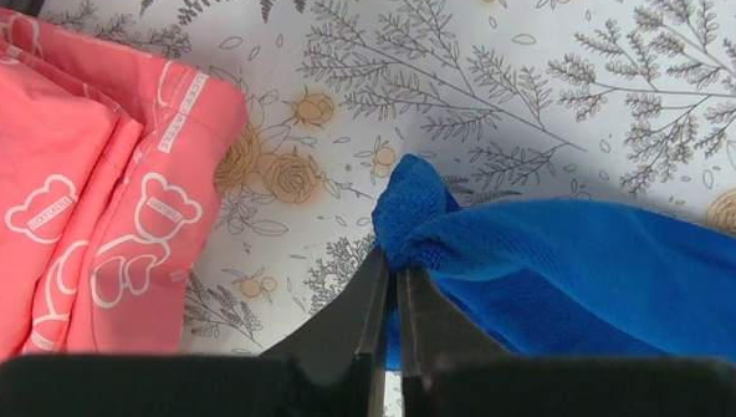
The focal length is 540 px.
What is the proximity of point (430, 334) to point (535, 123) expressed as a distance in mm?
210

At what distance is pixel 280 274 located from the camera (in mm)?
303

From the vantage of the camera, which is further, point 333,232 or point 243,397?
point 333,232

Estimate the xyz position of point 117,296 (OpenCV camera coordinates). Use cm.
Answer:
(-11.3, 4.0, 25.1)

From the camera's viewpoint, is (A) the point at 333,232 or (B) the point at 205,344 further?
(B) the point at 205,344

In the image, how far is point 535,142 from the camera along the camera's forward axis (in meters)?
0.272

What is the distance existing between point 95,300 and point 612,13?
0.913ft

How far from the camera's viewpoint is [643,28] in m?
0.255

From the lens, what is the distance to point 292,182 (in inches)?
11.48

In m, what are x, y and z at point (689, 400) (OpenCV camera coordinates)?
(0.019, 0.012, 0.031)

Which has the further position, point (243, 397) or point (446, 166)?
point (446, 166)

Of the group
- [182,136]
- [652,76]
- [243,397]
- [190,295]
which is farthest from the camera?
[190,295]

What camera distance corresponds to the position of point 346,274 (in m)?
0.298

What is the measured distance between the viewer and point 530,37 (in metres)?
0.263

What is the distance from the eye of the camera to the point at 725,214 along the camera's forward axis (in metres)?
0.267

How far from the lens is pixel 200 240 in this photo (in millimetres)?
268

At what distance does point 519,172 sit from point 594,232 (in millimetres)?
57

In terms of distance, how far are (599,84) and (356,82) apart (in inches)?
4.92

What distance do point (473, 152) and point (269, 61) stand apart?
4.60 inches

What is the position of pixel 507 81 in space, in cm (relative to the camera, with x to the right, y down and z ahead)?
(7.2, -6.5, 26.8)

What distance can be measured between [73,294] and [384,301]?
19.5 centimetres

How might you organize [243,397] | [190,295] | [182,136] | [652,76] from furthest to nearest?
[190,295] → [652,76] → [182,136] → [243,397]

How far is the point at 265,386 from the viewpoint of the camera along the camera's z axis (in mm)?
34
